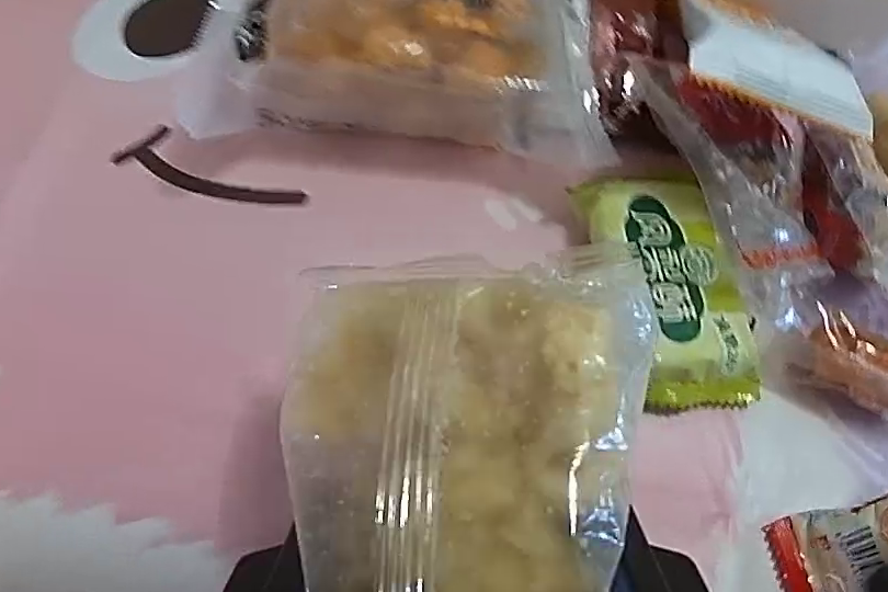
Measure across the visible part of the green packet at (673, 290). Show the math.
Physical size: about 7.0 cm
Edge pixels: (635, 177), (713, 409)
Apparent size = sqrt((713 - 635)^2 + (409 - 177)^2) = 245 px
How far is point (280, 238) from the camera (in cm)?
19.2
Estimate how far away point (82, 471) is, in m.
0.159
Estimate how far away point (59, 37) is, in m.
0.221
